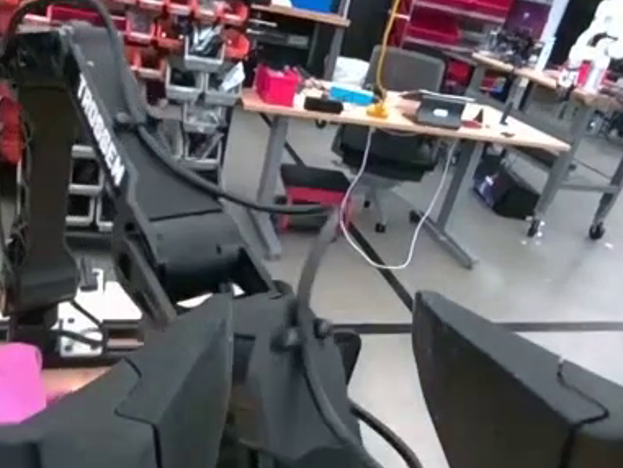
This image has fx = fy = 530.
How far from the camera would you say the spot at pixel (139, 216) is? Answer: The camera is 304 mm from the spot at pixel (139, 216).
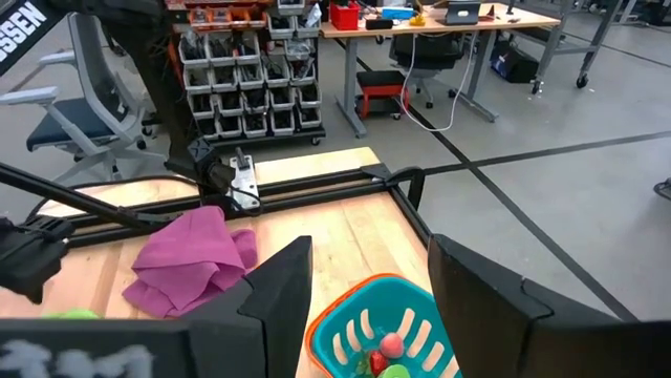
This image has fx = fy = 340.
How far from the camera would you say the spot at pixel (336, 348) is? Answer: The camera is 463 mm from the spot at pixel (336, 348).
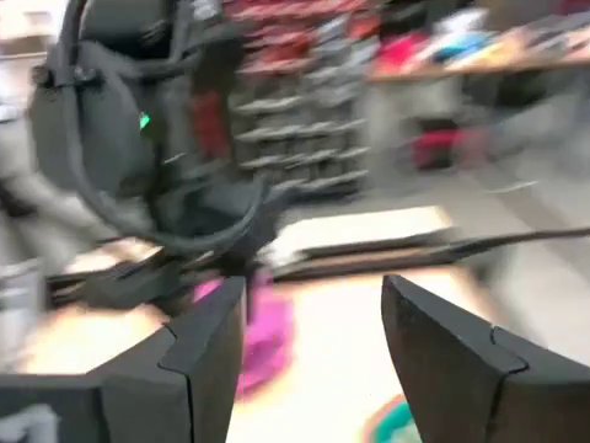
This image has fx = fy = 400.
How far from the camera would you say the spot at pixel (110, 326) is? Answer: The camera is 641 mm from the spot at pixel (110, 326).
